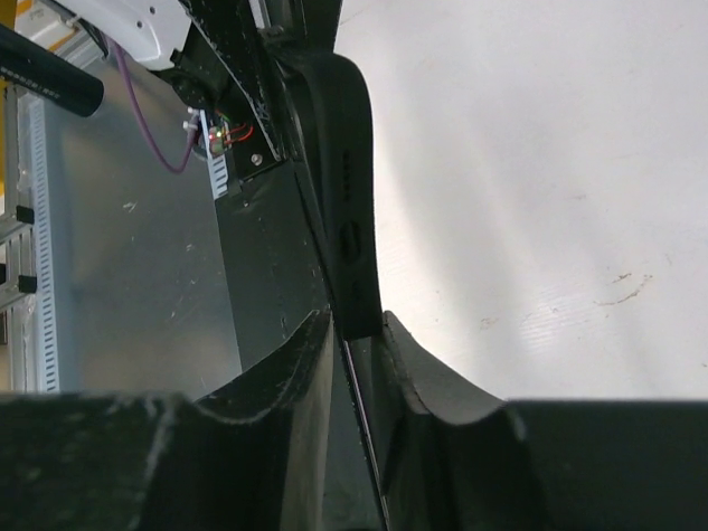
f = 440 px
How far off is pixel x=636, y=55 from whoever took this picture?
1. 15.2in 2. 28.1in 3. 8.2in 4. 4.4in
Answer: 1
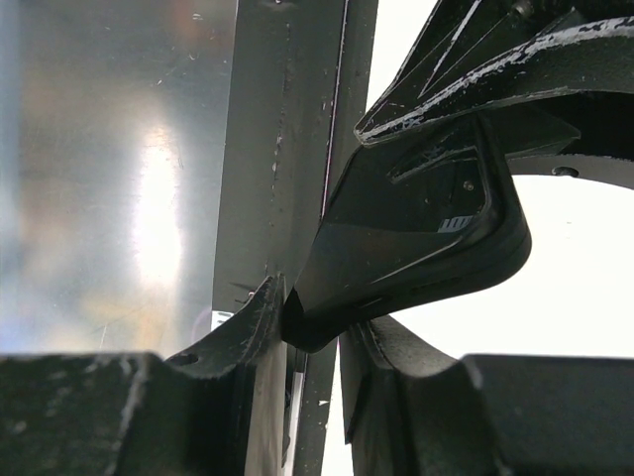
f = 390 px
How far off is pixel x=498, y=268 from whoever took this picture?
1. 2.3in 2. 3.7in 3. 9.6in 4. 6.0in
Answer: 2
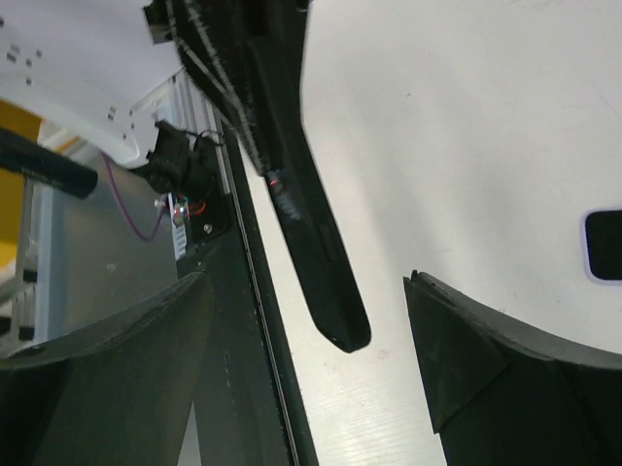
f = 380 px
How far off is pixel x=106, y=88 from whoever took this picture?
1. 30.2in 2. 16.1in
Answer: 1
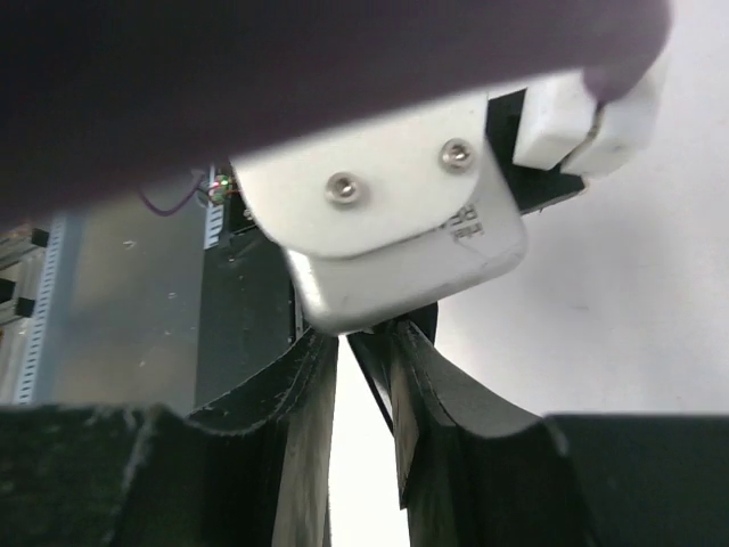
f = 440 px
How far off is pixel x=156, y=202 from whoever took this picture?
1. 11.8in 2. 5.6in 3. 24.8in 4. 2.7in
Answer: 3
